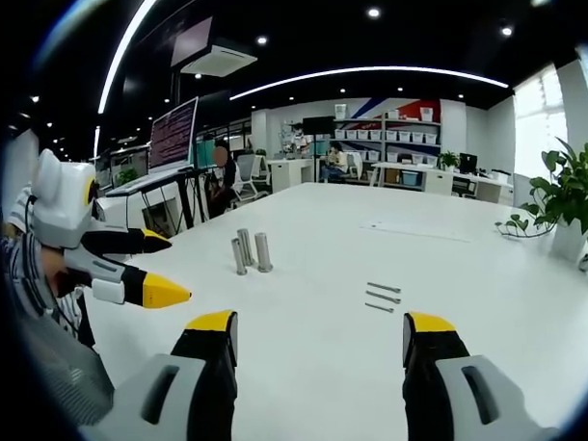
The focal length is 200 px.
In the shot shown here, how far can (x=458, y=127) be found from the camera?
344.8cm

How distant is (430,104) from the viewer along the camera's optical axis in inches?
149.46

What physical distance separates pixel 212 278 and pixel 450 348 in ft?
1.11

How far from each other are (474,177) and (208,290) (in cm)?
350.5

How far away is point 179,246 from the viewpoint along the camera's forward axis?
44.2cm

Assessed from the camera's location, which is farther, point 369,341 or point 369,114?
point 369,114

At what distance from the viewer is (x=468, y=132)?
3.32 metres

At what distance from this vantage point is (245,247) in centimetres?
35.2

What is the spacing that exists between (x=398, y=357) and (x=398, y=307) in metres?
0.08

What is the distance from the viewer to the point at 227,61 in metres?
2.26

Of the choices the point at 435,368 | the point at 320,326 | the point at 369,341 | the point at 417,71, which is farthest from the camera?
the point at 417,71

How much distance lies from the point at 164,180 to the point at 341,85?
5.60 meters

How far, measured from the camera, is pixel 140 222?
4.966 ft

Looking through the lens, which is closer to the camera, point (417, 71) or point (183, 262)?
point (183, 262)

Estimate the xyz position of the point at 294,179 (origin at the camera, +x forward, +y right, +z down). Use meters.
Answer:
(3.662, 0.005, -0.743)

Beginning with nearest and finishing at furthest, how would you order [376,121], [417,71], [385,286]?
[385,286], [417,71], [376,121]

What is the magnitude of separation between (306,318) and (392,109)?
5932 mm

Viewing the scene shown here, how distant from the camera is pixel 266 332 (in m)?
0.21

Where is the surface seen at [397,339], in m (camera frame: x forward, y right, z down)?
(0.177, 0.113, 0.133)

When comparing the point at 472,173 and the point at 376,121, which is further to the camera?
the point at 376,121

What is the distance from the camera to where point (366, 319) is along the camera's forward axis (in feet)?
0.71

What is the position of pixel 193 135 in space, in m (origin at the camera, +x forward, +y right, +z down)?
(0.579, -0.339, -0.283)

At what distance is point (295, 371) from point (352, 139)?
217.71 inches
